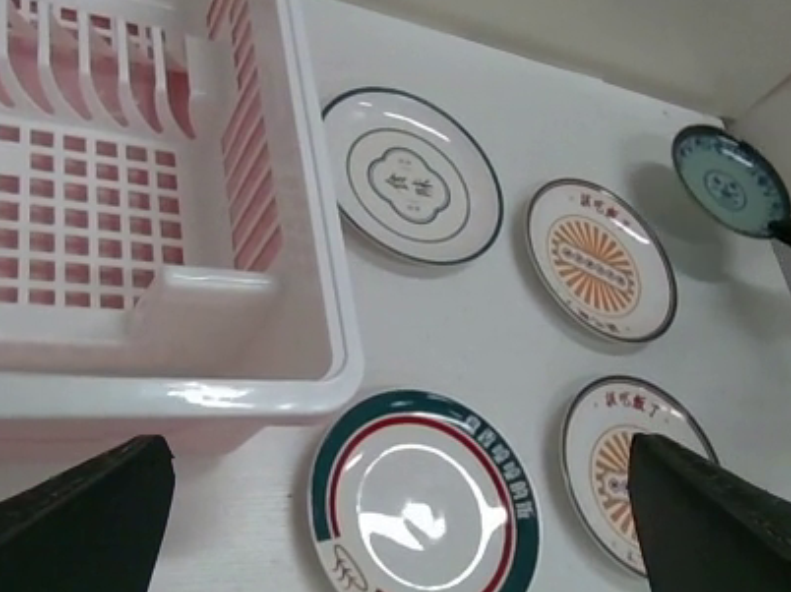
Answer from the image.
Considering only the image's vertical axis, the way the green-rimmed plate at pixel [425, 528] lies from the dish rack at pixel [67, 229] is down.
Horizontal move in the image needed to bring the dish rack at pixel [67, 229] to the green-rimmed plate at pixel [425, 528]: right.
